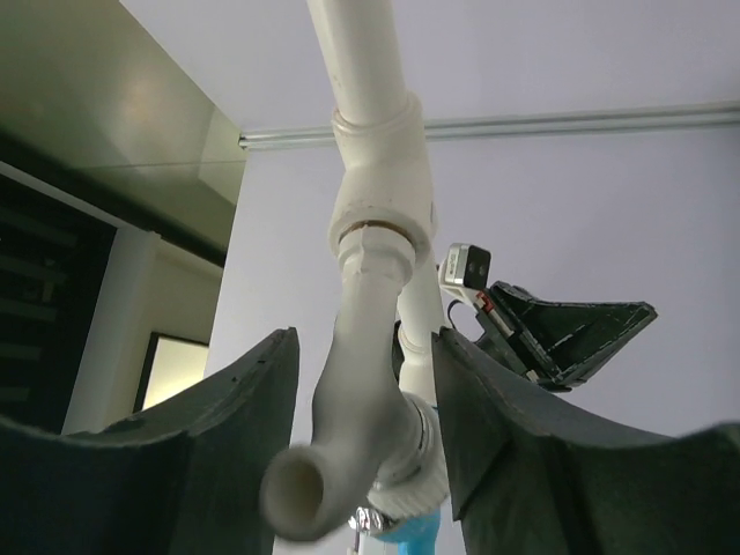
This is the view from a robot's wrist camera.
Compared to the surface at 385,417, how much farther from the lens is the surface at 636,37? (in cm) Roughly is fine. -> by 51 cm
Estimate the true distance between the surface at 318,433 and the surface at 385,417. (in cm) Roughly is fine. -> I'd say 2 cm.
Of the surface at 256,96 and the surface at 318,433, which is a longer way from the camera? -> The surface at 256,96.
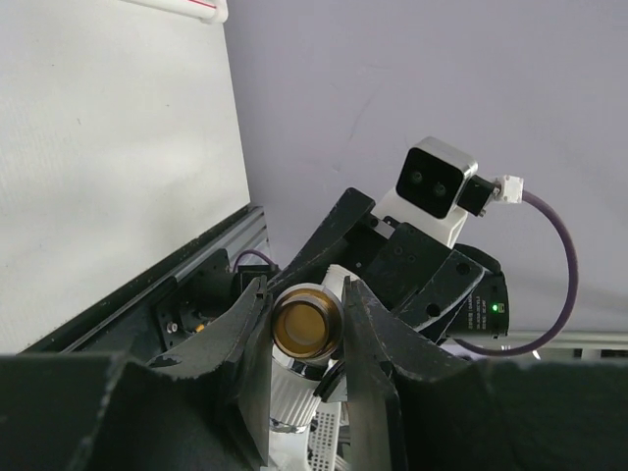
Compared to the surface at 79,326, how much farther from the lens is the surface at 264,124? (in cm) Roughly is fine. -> by 39 cm
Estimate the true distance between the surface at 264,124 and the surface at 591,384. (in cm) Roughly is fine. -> I'd say 75 cm.
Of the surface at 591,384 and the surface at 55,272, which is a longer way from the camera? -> The surface at 55,272.
